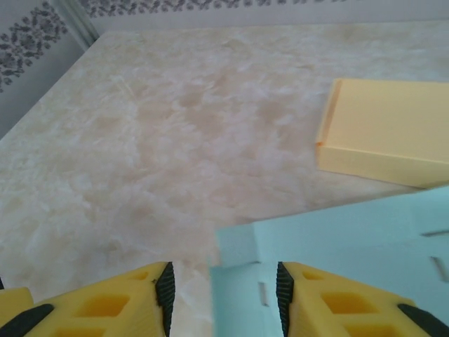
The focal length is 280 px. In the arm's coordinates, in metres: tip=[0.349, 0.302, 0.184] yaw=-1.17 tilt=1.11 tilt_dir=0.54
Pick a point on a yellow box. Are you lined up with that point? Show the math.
Yellow box: at (384, 130)
Where the gripper would land if lowered vertically: (282, 333)
Gap right in the image ≈ 0.122 m
Gap up in the image ≈ 0.160 m
Image right, in the arm's axes = (cos(yaw), sin(yaw)) = (cos(-1.17), sin(-1.17)) = (0.390, -0.921)
Image up, in the arm's axes = (-sin(yaw), cos(yaw)) = (0.921, 0.390)
Move = gap right · image right + gap up · image up = 0.122 · (0.390, -0.921) + 0.160 · (0.921, 0.390) = (0.195, -0.050) m
Target = tip + move = (0.349, 0.302) + (0.195, -0.050) = (0.544, 0.252) m
Distance to move = √(0.195² + (-0.050)²) = 0.201 m
Lined up (within 0.02 m)? 0.201 ≥ 0.02, so no
